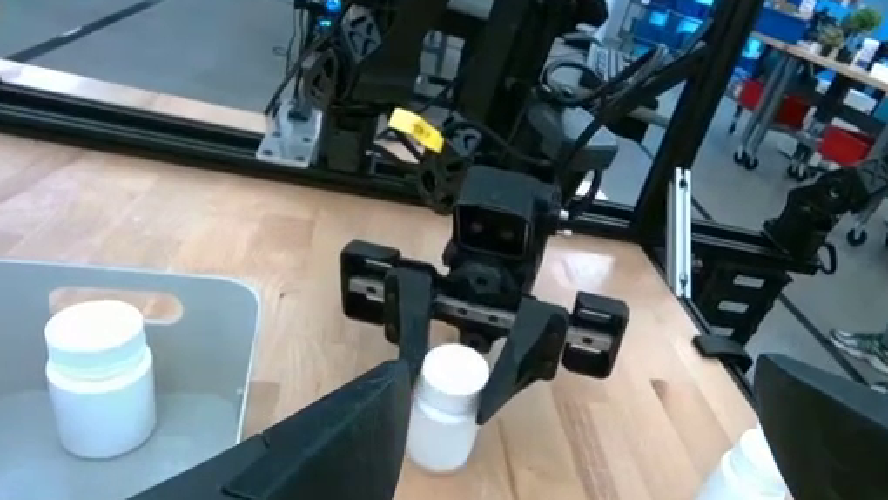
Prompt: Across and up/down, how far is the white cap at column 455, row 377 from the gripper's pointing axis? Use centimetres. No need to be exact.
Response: It's 5 centimetres left and 10 centimetres down in the gripper's frame.

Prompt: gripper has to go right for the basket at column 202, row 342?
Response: no

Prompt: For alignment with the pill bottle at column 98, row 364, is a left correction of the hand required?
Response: yes

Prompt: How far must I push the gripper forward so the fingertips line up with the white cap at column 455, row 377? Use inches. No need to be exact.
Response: The white cap at column 455, row 377: 7 inches.

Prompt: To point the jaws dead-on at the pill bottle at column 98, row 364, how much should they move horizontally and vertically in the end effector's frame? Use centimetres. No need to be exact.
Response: Shift 20 centimetres left and 6 centimetres down.

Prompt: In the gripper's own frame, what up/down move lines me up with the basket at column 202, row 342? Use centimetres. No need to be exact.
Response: The gripper's vertical error to the basket at column 202, row 342, expressed in its own frame, is 8 centimetres down.

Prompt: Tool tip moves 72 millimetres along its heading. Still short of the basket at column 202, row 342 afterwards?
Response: yes

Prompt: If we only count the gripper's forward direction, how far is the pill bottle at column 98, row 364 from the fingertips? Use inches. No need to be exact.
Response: Close to 5 inches.

